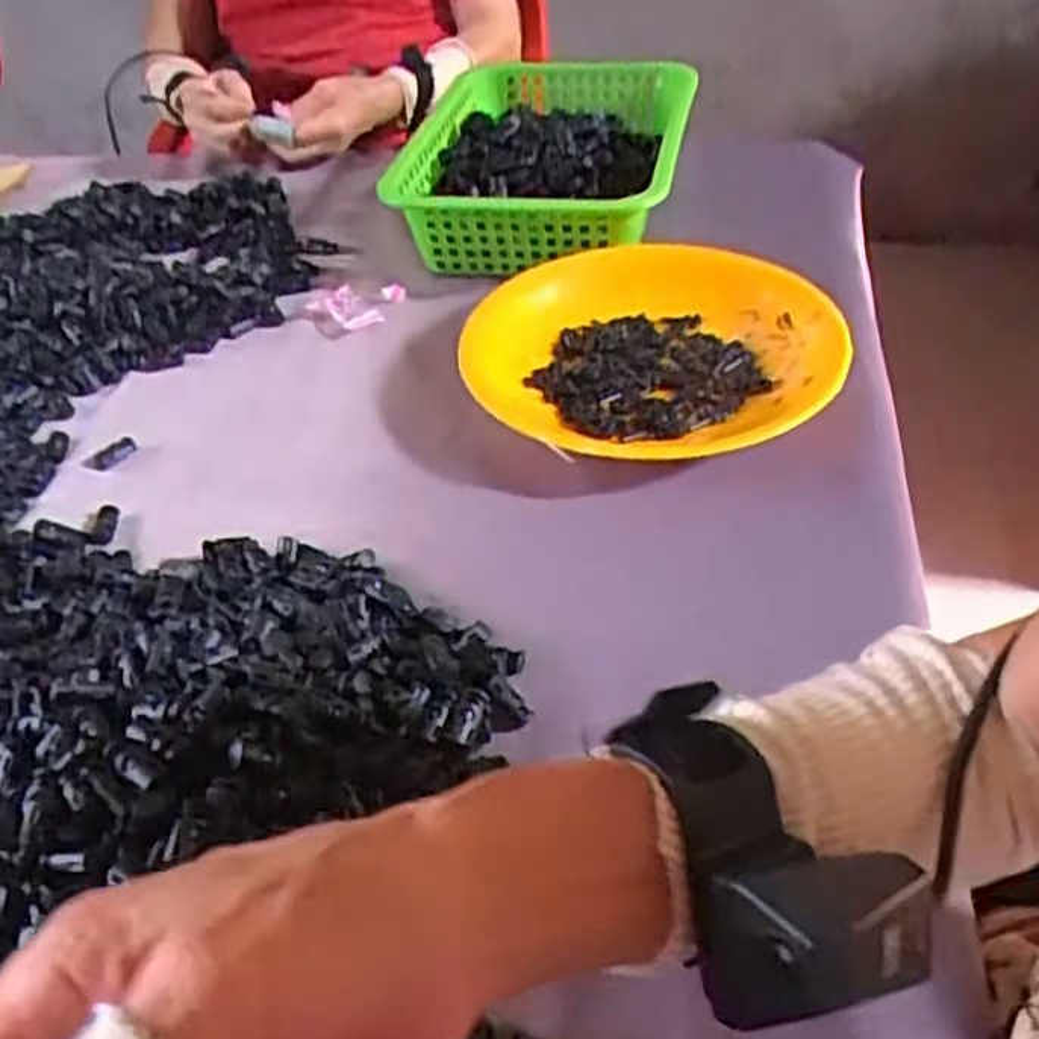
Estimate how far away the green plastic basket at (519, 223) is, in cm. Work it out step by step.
Edge pixels: (377, 182), (674, 178)
Real size ≈ 25.1 cm
Size in pixels = √((674 - 377)² + (182 - 178)²) = 297 px
Focal length ≈ 1000 px
Distance = focal length × real size / size in pixels = 1000 × 25.1 / 297 = 84.5 cm
